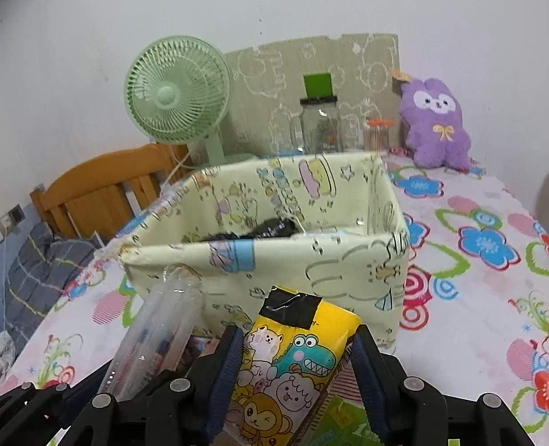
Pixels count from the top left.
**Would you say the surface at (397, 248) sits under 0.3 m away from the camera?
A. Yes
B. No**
A

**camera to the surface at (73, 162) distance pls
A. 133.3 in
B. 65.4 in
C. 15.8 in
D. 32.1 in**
D

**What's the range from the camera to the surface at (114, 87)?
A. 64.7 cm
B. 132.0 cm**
A

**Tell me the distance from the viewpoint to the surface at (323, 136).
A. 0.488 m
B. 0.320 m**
A

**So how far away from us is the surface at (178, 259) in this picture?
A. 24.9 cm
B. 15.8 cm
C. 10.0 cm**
B

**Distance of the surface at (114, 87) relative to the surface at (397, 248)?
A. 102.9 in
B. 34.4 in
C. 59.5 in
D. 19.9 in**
B

